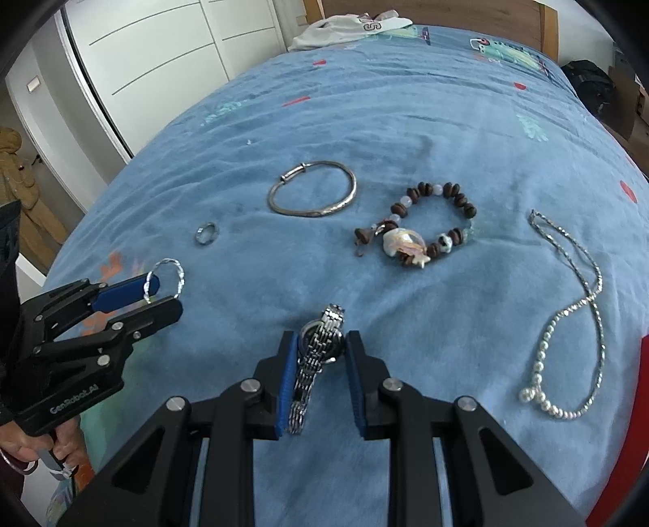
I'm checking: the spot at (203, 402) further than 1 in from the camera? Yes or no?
yes
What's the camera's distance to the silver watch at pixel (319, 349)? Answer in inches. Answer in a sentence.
From where the picture was taken, the silver watch at pixel (319, 349) is about 4.5 in away.
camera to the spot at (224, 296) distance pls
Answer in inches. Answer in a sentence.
The z-distance from the camera to the spot at (224, 296) is 6.0 in.
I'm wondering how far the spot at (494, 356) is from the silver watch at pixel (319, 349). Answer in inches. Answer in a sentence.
In the real scene, the silver watch at pixel (319, 349) and the spot at (494, 356) are separated by 3.5 in, point to point.
